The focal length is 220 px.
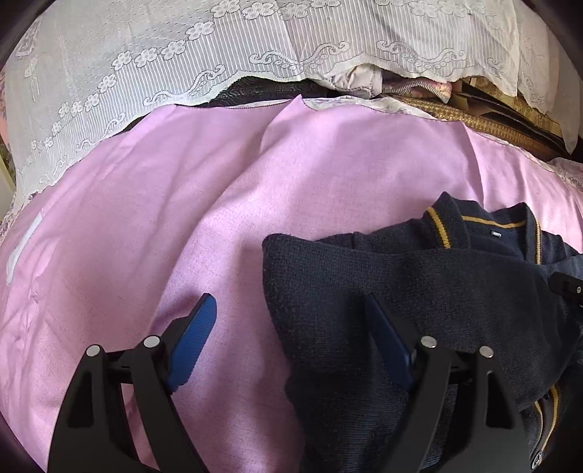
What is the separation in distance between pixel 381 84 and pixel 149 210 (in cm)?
40.9

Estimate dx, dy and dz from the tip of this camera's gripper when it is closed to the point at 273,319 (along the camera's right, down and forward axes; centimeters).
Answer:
(-0.7, 0.5, -2.5)

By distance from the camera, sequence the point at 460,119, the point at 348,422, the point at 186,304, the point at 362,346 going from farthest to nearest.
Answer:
the point at 460,119
the point at 186,304
the point at 362,346
the point at 348,422

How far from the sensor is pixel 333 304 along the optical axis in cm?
10.6

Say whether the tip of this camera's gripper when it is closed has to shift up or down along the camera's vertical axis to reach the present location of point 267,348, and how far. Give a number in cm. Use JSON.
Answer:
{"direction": "down", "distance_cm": 2.0}

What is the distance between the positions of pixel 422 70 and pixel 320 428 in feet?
1.502

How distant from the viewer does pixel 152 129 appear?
0.891 feet

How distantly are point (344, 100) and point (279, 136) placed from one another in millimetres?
182

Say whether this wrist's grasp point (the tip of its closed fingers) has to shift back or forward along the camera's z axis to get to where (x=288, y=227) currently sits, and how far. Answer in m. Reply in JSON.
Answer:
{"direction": "forward", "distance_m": 0.024}

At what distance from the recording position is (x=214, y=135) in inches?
9.83

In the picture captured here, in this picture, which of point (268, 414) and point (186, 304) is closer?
point (268, 414)

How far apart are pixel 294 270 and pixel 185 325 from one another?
60mm

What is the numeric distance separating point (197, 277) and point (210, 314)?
2.9 cm

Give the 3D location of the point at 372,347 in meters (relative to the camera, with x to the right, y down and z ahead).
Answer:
(0.039, 0.051, 0.091)

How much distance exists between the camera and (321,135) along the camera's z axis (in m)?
0.204

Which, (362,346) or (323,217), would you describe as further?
(323,217)

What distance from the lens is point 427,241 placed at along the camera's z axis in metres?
0.124

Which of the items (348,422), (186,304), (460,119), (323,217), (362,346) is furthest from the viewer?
(460,119)

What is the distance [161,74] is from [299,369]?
19.19 inches

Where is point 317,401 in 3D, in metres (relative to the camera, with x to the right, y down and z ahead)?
(0.013, 0.071, 0.078)

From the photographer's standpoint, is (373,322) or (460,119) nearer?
(373,322)

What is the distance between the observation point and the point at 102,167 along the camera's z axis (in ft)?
0.746

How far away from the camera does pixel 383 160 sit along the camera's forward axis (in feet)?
0.620

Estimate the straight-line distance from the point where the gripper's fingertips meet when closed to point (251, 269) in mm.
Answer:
27

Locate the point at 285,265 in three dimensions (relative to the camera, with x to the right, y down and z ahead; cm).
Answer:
(-0.2, 1.3, 11.5)

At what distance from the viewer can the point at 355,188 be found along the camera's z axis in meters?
0.176

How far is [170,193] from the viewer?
0.632ft
